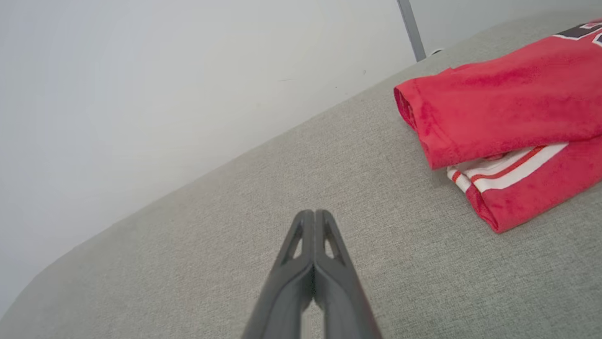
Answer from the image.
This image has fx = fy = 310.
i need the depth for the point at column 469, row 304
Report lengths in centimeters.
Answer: approx. 17.1 centimeters
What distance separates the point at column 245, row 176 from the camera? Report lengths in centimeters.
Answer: approx. 40.8 centimeters
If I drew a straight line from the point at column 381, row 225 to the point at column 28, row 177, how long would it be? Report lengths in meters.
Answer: approx. 0.810 meters
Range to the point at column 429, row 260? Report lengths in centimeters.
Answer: approx. 19.9 centimeters
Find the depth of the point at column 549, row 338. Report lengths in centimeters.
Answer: approx. 14.2 centimeters
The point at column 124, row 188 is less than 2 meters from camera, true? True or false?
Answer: true
